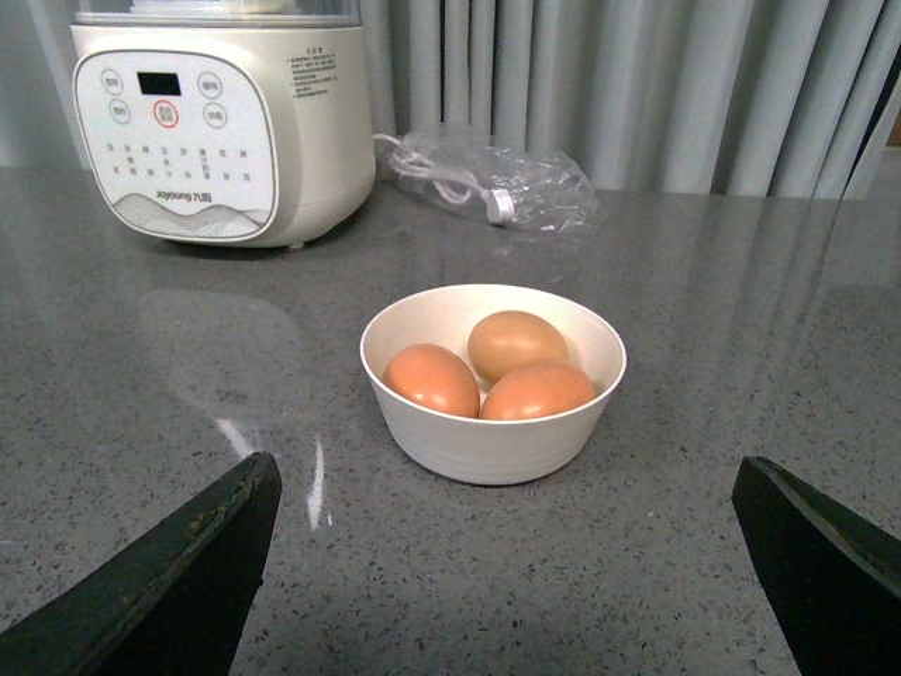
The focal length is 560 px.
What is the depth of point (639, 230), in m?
0.53
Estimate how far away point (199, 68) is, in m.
0.36
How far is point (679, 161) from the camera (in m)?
0.64
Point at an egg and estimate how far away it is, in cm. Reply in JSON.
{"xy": [427, 373], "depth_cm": 24.1}
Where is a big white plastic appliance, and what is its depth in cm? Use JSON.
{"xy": [223, 109], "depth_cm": 37.2}
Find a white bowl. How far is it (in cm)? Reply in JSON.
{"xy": [465, 449], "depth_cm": 21.7}
